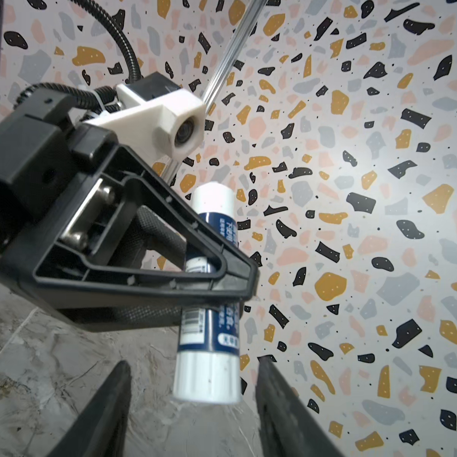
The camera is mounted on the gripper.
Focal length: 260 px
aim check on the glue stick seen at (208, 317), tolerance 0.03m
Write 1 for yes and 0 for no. 1
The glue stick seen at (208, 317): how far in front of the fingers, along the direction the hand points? 1.2cm
